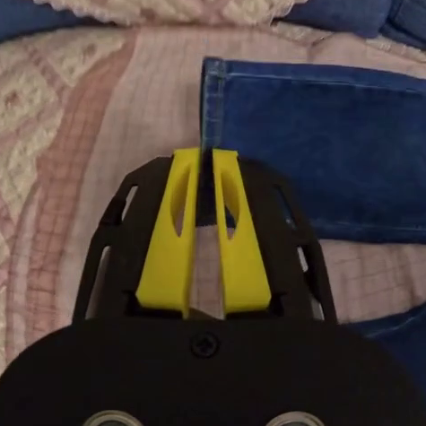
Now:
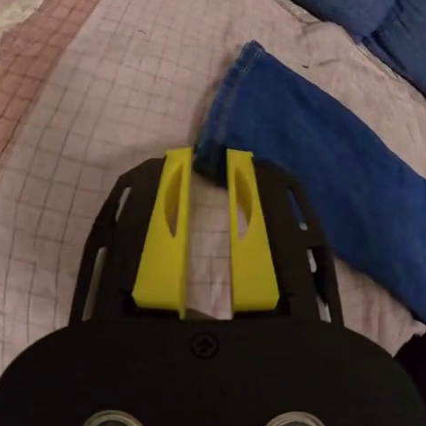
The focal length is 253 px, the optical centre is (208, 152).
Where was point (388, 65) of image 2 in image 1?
[415, 46]
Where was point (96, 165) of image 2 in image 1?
hidden
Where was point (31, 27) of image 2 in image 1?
[57, 150]
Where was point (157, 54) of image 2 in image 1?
[164, 145]
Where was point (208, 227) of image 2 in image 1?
hidden
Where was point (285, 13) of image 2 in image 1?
[286, 44]
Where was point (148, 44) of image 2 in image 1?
[155, 138]
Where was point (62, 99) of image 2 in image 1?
[94, 211]
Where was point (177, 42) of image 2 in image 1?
[180, 126]
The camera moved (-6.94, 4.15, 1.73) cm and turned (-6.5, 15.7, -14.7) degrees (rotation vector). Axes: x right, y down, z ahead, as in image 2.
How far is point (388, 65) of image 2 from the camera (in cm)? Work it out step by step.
In image 1: (415, 46)
Lens distortion: too large to triangulate
Depth ≈ 62.9 cm
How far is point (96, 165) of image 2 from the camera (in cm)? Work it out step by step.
In image 1: hidden, so can't triangulate
Depth ≈ 19.1 cm
